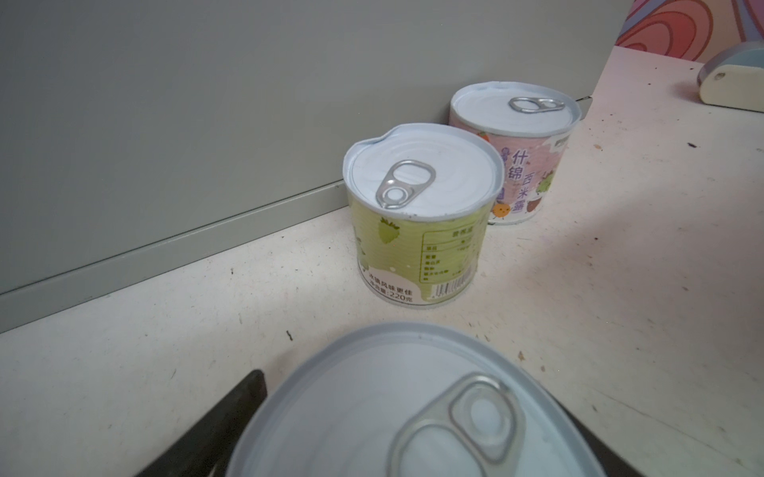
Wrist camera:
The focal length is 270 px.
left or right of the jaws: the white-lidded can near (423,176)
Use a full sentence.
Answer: To center on the white-lidded can near (423,176), the arm must translate right.
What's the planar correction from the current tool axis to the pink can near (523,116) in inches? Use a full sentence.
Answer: The alignment correction needed for the pink can near (523,116) in the gripper frame is 3.3 inches to the right and 3.0 inches up.
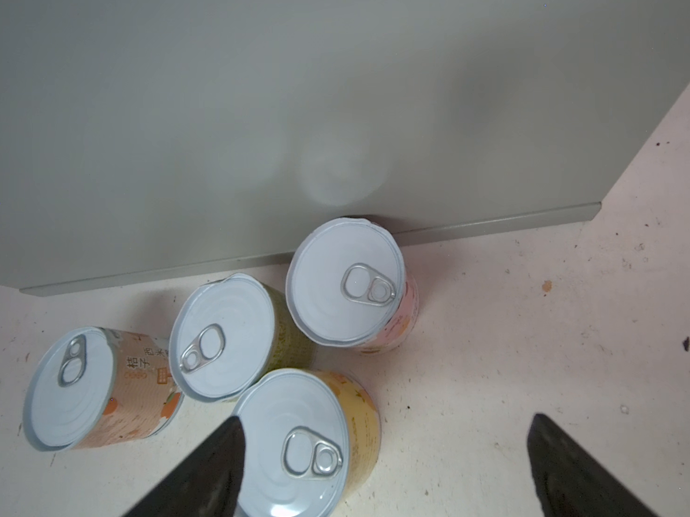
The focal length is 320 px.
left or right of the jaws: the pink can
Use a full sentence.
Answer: To center on the pink can, the arm must translate left.
